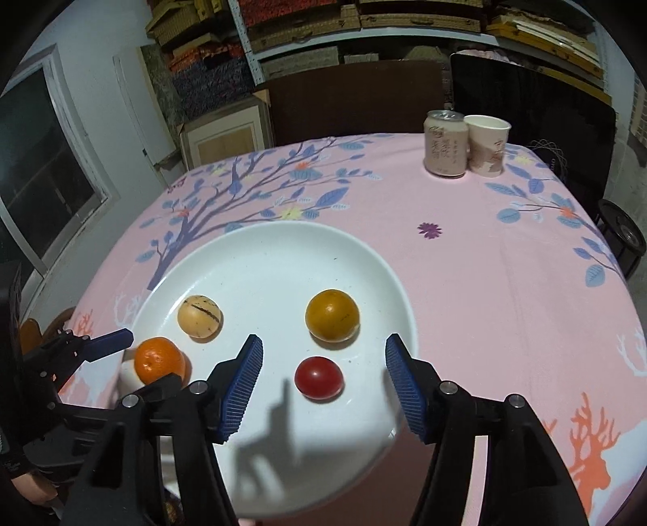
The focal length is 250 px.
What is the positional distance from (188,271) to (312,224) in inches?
5.61

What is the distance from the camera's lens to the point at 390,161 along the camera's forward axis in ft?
1.186

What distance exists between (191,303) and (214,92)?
4.956 ft

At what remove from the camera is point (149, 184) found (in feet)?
3.711

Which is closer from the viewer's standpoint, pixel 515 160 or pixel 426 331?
pixel 426 331

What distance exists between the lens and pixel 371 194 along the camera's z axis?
0.313m

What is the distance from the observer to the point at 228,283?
244mm

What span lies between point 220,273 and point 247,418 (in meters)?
0.152

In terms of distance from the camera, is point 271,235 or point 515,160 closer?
point 271,235

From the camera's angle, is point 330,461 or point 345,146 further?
point 345,146

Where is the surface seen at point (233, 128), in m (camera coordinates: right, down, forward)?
(-0.491, -0.783, 1.094)

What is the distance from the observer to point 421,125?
3.044 ft

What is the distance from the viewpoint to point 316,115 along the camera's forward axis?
102.0 centimetres

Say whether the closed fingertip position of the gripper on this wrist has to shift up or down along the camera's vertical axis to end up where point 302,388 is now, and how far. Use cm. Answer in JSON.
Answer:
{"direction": "down", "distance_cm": 3.3}

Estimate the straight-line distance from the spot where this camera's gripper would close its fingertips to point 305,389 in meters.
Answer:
0.038

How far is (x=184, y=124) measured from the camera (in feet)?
3.755

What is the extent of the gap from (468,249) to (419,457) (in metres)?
0.194

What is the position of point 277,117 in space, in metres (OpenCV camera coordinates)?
(-0.243, -0.796, 1.058)

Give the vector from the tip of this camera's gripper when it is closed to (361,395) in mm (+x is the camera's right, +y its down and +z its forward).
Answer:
(23, 42, 21)

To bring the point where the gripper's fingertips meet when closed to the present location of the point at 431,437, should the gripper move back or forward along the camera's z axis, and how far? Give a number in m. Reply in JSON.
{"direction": "back", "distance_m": 0.068}

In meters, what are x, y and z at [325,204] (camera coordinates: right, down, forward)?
(0.000, -0.092, 0.315)

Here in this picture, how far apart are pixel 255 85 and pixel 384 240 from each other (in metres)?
1.253

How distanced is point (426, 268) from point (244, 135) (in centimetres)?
126.0

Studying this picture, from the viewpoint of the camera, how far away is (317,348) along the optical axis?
183 mm

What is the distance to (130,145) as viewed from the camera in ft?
3.046

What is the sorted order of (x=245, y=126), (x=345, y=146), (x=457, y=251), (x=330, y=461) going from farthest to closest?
(x=245, y=126), (x=345, y=146), (x=457, y=251), (x=330, y=461)

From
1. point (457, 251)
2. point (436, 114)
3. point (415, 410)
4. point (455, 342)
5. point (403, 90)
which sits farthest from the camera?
point (403, 90)
